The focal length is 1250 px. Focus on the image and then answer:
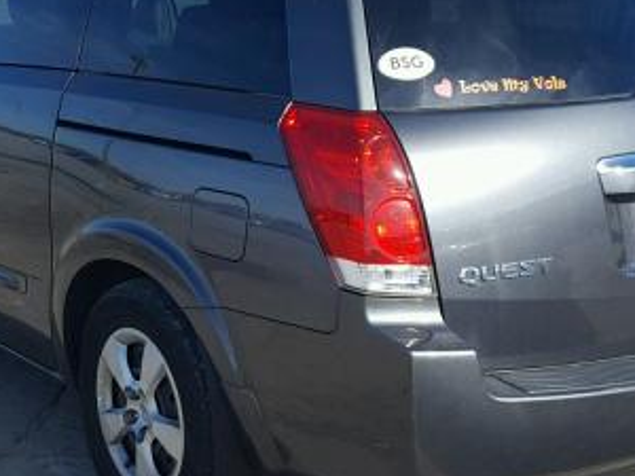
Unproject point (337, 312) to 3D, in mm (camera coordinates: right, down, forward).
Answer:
(47, 175, 2978)

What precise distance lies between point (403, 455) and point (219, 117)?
988 mm

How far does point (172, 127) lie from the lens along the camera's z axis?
3387mm

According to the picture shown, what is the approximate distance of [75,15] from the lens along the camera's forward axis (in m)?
3.91

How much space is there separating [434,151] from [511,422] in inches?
25.9

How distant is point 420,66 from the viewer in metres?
3.05

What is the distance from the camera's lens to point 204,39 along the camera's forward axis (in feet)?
11.3

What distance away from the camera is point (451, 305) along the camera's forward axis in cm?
297

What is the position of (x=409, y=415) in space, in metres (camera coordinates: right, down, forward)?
(0.21, 0.41, 2.93)

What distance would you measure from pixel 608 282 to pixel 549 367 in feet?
0.85

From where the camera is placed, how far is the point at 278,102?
3.13m

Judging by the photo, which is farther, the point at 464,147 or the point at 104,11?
the point at 104,11

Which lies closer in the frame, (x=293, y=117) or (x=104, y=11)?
(x=293, y=117)

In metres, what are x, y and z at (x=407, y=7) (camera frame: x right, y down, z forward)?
(0.22, -0.57, 3.10)

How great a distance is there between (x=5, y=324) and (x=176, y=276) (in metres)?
1.24

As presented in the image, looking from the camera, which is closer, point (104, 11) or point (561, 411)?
point (561, 411)

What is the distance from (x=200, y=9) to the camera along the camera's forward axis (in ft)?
11.4

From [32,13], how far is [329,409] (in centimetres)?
184

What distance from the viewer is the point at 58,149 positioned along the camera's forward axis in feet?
12.5

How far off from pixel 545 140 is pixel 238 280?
2.74 feet

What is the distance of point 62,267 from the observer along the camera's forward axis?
381 cm
